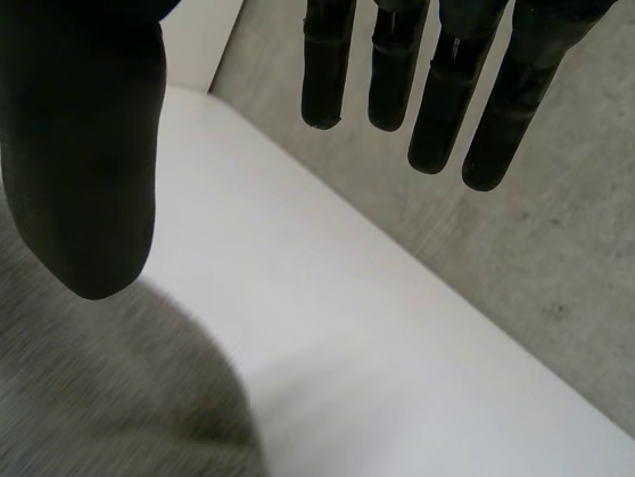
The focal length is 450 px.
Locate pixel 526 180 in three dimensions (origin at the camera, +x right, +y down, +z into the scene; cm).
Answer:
(29.0, -8.1, 61.9)

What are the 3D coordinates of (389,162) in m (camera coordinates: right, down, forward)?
(0.119, -0.125, 0.738)

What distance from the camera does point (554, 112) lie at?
59.2 cm

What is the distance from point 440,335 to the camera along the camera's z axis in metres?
0.553

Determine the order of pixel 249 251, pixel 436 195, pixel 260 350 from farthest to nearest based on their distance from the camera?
pixel 436 195
pixel 249 251
pixel 260 350

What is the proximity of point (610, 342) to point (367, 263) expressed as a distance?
1.087 ft

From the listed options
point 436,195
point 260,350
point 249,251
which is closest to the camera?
point 260,350

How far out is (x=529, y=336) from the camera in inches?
24.90

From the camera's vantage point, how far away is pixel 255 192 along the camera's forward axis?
649 millimetres

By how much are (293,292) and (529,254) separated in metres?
0.356

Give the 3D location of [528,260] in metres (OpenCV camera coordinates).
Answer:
(0.296, 0.030, 0.626)

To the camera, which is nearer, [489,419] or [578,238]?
[489,419]

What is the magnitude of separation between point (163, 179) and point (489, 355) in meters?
0.467

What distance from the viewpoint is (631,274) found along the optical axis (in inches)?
21.91

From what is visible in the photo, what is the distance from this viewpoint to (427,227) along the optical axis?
2.330ft

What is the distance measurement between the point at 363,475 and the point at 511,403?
0.254m

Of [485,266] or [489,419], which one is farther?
[485,266]

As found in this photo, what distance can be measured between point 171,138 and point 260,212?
19.1 cm

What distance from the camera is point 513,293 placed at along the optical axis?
0.641 meters

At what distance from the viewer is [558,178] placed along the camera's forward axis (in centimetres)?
59.5

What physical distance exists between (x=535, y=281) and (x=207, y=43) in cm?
73.3

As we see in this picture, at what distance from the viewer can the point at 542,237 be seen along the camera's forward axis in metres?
0.614
